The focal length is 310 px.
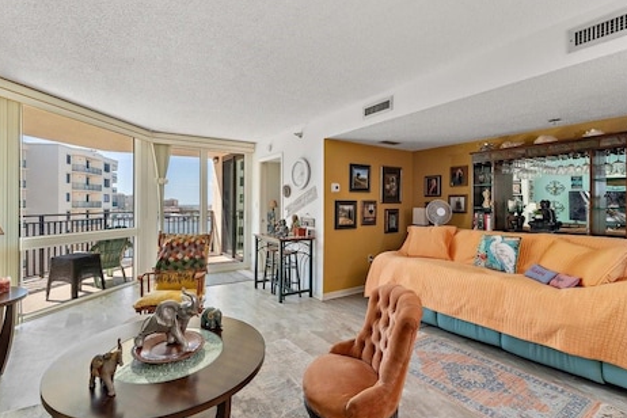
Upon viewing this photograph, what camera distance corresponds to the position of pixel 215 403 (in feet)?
4.13

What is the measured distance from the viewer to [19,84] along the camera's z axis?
3064mm

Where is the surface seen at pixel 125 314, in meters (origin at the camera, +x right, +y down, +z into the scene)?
(-2.34, 1.31, 3.65)

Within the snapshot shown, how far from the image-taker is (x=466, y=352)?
3.05 meters

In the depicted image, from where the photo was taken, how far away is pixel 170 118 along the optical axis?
4.43 meters

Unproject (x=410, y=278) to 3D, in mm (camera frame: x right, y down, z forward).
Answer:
(1087, 814, 3725)

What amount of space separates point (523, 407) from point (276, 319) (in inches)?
93.1

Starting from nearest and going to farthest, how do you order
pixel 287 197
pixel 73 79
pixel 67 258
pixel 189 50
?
pixel 189 50 < pixel 73 79 < pixel 67 258 < pixel 287 197

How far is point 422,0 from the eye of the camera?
2044mm

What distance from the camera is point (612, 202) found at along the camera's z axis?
3.68 meters

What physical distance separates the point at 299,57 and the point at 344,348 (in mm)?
2308

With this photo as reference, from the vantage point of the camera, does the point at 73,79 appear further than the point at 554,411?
Yes

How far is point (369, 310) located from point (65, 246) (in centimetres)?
411

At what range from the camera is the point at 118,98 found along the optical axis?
140 inches

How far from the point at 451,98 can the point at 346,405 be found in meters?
2.68

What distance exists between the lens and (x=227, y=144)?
594cm

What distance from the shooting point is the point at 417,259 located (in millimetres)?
3873

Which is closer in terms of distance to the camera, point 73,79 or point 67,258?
point 73,79

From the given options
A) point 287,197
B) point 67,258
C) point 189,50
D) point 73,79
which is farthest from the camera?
point 287,197

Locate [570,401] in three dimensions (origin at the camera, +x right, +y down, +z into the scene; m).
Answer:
(1.77, 1.35, 2.33)

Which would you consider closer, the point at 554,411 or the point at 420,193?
the point at 554,411

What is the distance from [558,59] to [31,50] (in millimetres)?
4010

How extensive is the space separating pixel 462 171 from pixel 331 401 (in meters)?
4.36
